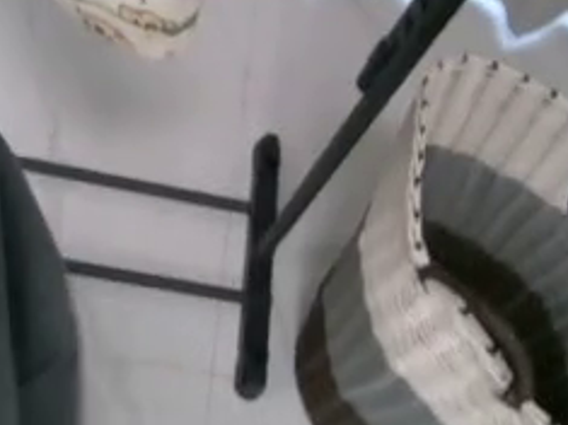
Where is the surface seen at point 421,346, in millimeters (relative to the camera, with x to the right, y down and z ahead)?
(131, 128, 777)

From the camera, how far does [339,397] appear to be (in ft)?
3.232

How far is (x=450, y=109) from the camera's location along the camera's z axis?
0.933 metres

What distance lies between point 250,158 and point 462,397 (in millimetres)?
592

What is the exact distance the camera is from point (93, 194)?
1140 mm

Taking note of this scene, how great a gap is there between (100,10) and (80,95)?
0.666 m

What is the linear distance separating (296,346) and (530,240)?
351 mm

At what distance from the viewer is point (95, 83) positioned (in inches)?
47.96

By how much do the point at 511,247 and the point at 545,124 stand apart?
0.221 meters

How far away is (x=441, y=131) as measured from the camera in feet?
3.181

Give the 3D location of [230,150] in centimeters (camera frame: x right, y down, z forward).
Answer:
(-8.7, -10.0, 124.3)

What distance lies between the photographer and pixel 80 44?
1.235 meters

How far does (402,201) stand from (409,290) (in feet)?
0.281

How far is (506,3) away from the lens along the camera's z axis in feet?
5.192

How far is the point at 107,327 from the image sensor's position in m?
1.067

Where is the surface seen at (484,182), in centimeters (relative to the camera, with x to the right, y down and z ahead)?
(25.4, -4.1, 102.3)

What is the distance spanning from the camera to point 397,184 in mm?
783

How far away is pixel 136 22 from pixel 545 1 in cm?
119.1
